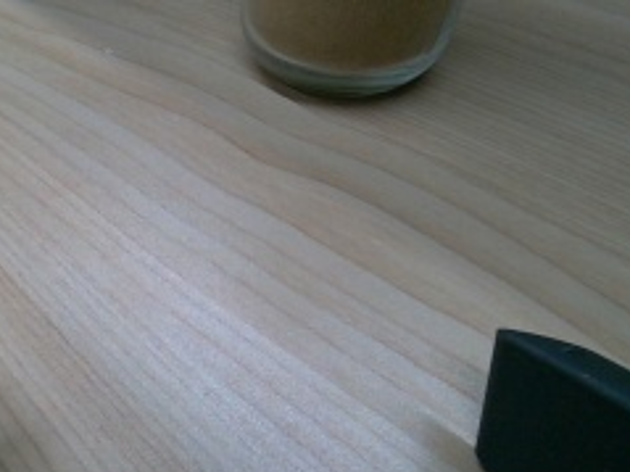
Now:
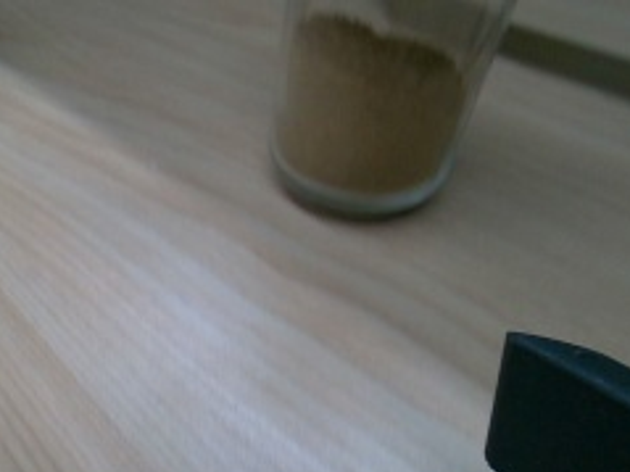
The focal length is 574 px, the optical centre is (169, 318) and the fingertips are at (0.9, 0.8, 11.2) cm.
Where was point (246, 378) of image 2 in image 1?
[216, 271]
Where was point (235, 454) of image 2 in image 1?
[207, 360]
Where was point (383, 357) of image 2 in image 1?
[378, 246]
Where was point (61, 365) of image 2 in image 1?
out of view
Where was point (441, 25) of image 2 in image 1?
out of view
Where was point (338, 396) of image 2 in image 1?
[327, 291]
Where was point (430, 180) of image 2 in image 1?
[424, 57]
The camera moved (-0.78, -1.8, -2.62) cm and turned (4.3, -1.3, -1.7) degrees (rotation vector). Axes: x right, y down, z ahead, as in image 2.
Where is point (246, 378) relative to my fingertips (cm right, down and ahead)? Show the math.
Match in image 1: (216, 271)
Lens distortion: small
Corrected for the turn = (216, 271) rotated by (-4.3, 1.3, 1.7) degrees = (230, 316)
Shift in y = 316 - 378 = -62 px
Pixels from centre = 316 - 318 = -2 px
Depth = (focal length * move down - pixels from centre * move ahead) / shift = (574 * (-1.8) - (-2) * (-2.62)) / (-62) = (-1033.2 - 5.24) / (-62) = -1038.44 / (-62) = 16.7 cm
Right of the camera = (x - centre x) * depth / focal length = (246 - 169) * 16.7 / 574 = 2.2 cm
Down from the camera = (y - centre y) * depth / focal length = (378 - 318) * 16.7 / 574 = 1.7 cm
Offset = (right, down, depth) - fingertips = (2.2, 1.7, 16.7) - (0.9, 0.8, 11.2) = (1.3, 0.9, 5.5) cm
If I closed now, would that point be between the fingertips? no
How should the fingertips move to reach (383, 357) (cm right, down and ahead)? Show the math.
Match in image 1: (378, 246)
Lens distortion: small
Corrected for the turn = (378, 246) rotated by (-4.3, 1.3, 1.7) degrees = (393, 295)
Shift in y = 295 - 357 = -62 px
Pixels from centre = 295 - 318 = -23 px
Depth = (focal length * move down - pixels from centre * move ahead) / shift = (574 * (-1.8) - (-23) * (-2.62)) / (-62) = (-1033.2 - 60.26) / (-62) = -1093.46 / (-62) = 17.6 cm
Right of the camera = (x - centre x) * depth / focal length = (383 - 169) * 17.6 / 574 = 6.6 cm
Down from the camera = (y - centre y) * depth / focal length = (357 - 318) * 17.6 / 574 = 1.2 cm
Offset = (right, down, depth) - fingertips = (6.6, 1.2, 17.6) - (0.9, 0.8, 11.2) = (5.7, 0.4, 6.4) cm
If I closed now, would that point be between the fingertips? no
